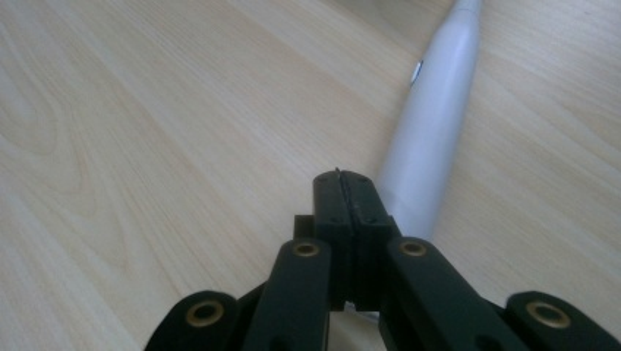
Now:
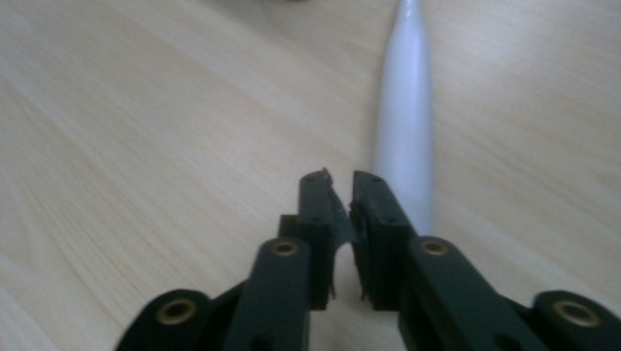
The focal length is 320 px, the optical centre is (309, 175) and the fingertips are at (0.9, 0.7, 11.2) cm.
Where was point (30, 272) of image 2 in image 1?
[123, 274]
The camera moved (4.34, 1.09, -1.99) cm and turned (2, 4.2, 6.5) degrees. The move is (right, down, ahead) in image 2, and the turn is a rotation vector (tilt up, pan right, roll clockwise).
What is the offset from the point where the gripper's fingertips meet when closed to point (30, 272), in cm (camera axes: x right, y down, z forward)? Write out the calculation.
Same point in image 1: (123, 274)
Lens distortion: small
Corrected for the turn = (123, 274) rotated by (-2, -4.2, -6.5) degrees = (102, 314)
Shift in x = 102 - 30 = 72 px
Pixels from centre = 102 - 309 = -207 px
Depth = (focal length * move right - pixels from centre * move ahead) / shift = (320 * 4.34 - (-207) * (-1.99)) / 72 = (1388.8 - 411.93) / 72 = 976.87 / 72 = 13.6 cm
Right of the camera: about -12.0 cm
Down from the camera: about 4.2 cm
From the fingertips = (right, down, depth) - fingertips = (-12.0, 4.2, 13.6) - (0.9, 0.7, 11.2) = (-12.9, 3.5, 2.4) cm
Would closing now pinch that exact spot? no
